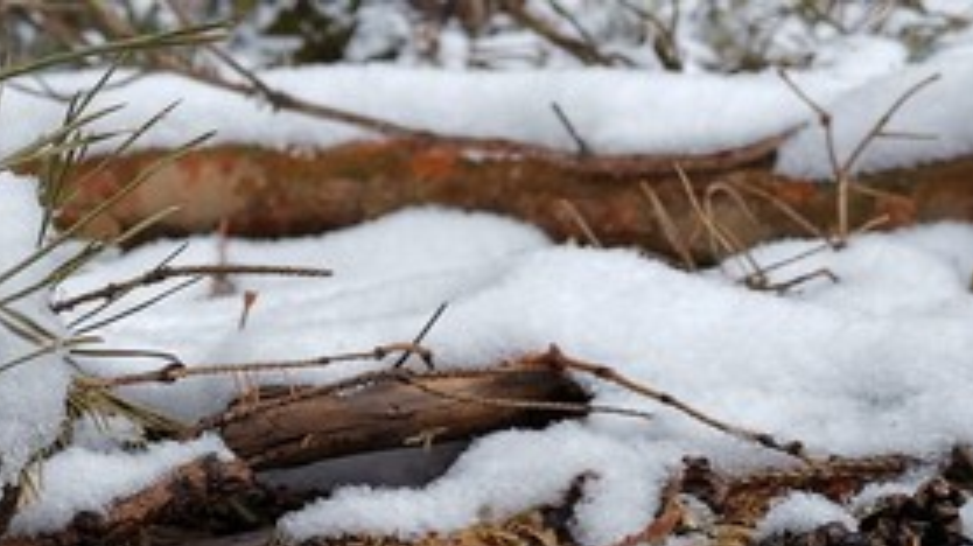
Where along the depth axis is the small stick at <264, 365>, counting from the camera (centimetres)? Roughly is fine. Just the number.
54
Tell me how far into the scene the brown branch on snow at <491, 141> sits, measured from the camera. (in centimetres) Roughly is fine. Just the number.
81
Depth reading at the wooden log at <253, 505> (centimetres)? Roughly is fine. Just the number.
55
